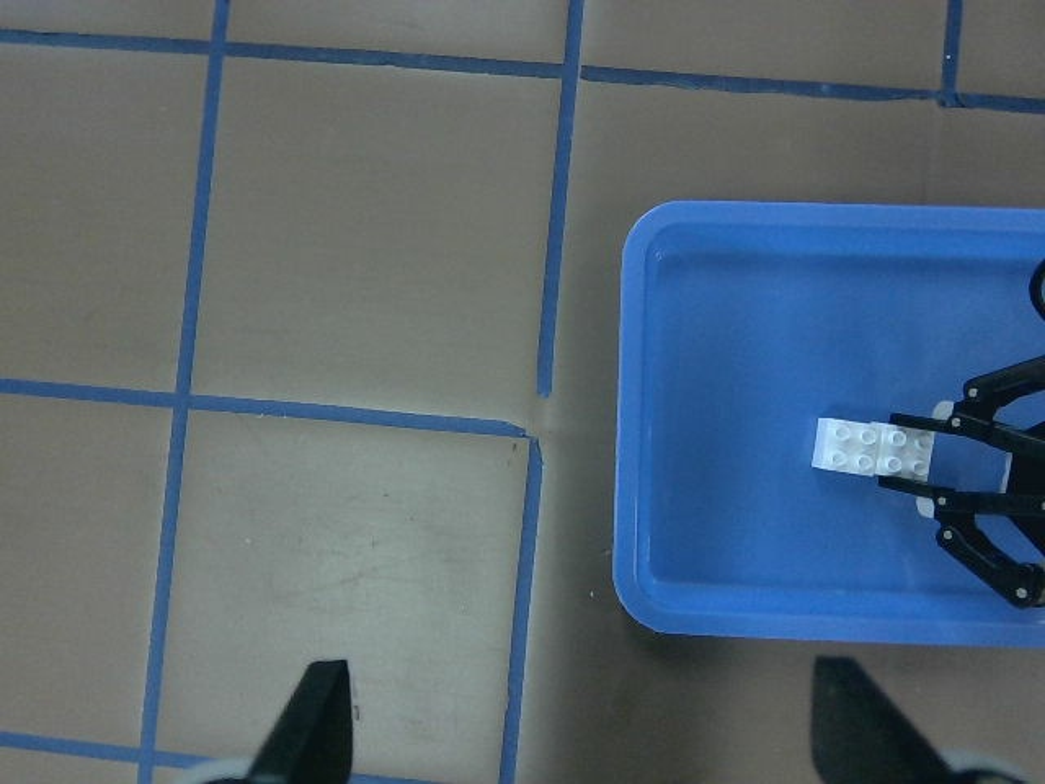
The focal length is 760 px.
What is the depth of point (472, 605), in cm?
49.8
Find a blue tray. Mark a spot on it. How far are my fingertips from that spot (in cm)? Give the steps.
Where the fingertips would meet: pixel (585, 666), depth ≈ 16.0 cm
Blue tray: pixel (774, 317), depth ≈ 49.5 cm
Ahead = object depth - fingertip depth = 49.5 - 16.0 = 33.5 cm
Right of the fingertips ≈ 15.0 cm
Down from the fingertips ≈ -10.8 cm
Total distance = √(ahead² + right² + down²) = √(33.5² + 15.0² + (-10.8)²) = 38.3 cm
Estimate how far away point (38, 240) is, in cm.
51.8
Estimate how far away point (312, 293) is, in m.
0.509
